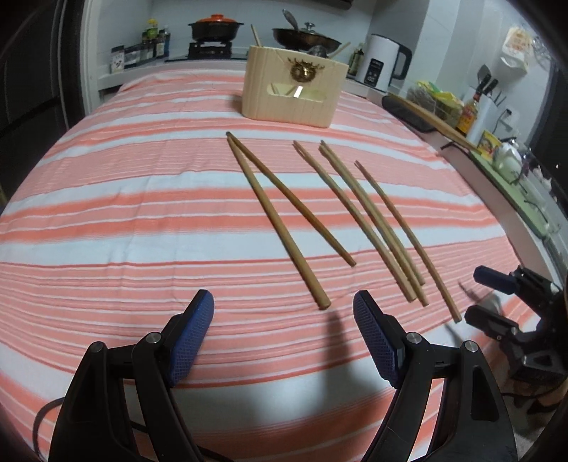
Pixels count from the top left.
From the surface at (x=330, y=95) to the surface at (x=306, y=70) it is 2.5 inches.
Depth-wise, of the surface at (x=241, y=69) and the surface at (x=462, y=196), the nearer is the surface at (x=462, y=196).
Measured from the camera, the surface at (x=400, y=79) is 24.3 inches away.
Between the surface at (x=330, y=95) and the surface at (x=306, y=70), the object deeper in the scene is the surface at (x=330, y=95).
The depth of the surface at (x=127, y=142) is 9.0 inches.
The surface at (x=241, y=69) and the surface at (x=127, y=142) are 20.8 inches apart.
Measured from the camera, the surface at (x=339, y=406) is 3.6 inches away.
The distance from the surface at (x=400, y=79) to the surface at (x=462, y=196) is 25.4 inches.
